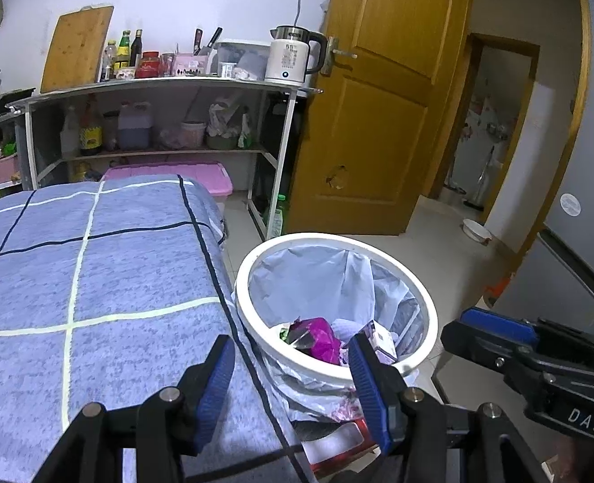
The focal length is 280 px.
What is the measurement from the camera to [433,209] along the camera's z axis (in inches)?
94.96

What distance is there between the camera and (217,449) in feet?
0.455

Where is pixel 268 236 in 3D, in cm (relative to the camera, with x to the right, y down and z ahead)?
(-12.6, -2.4, 123.0)

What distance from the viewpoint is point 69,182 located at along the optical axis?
3.293 ft

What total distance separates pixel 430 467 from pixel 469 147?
11.168 feet

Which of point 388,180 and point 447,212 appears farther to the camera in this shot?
point 447,212

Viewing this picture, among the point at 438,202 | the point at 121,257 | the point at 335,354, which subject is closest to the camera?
the point at 335,354

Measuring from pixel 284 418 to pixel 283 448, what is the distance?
3.1cm

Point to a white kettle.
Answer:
(292, 57)

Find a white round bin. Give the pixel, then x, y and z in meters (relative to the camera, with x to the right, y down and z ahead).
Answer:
(245, 270), at (-0.058, 0.032, 0.306)

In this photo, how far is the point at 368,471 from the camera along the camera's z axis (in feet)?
1.044

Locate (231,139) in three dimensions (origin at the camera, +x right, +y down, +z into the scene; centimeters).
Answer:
(-29.6, -47.1, 118.1)

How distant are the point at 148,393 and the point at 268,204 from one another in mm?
1189

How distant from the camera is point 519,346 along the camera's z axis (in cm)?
9.3

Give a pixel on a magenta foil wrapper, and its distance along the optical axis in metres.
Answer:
[322,334], 0.242 metres

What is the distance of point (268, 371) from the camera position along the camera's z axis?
23.5 centimetres

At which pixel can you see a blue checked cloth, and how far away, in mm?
[83,270], 244 mm

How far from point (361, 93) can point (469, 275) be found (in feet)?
4.059

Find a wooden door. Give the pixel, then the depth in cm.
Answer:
(375,104), 115.5 cm

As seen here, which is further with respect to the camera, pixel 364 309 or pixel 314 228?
pixel 314 228

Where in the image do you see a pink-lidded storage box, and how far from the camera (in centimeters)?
(206,175), 105.8 centimeters

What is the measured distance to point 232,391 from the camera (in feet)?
0.589

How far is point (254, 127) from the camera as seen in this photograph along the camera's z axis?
1260mm
